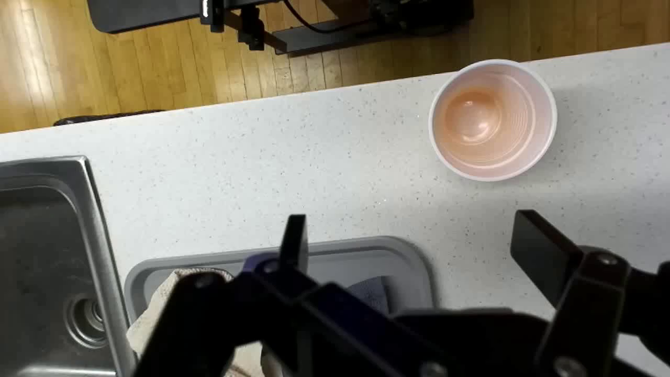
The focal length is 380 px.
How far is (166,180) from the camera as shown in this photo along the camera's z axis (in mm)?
497

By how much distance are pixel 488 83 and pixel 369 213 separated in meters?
0.189

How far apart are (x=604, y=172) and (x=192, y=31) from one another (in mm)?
1352

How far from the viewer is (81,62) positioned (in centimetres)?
147.6

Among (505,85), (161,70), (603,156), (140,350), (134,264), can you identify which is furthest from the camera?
(161,70)

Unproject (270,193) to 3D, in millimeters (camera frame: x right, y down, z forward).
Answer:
(-84, 12, 471)

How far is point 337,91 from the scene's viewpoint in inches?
16.89

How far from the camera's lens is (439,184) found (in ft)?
1.394

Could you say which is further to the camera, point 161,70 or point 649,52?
point 161,70

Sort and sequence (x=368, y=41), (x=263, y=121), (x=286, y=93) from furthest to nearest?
(x=286, y=93) > (x=368, y=41) > (x=263, y=121)

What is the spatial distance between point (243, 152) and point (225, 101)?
0.986 metres

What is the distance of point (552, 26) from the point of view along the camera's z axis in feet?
3.656

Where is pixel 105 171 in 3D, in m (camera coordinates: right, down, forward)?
(-0.314, -0.017, 0.514)

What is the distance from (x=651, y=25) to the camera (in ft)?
3.489

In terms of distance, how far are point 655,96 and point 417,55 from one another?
2.978 ft

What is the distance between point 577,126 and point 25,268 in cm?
95.8

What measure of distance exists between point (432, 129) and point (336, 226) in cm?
20.0

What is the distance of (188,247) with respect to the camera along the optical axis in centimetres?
51.0

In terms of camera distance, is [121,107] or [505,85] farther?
[121,107]

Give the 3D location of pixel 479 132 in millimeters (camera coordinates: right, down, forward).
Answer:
(148, -54, 401)

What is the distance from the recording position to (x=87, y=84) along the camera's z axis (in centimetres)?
149.0

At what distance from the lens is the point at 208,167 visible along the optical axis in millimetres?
481

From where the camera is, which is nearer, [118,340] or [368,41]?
[118,340]
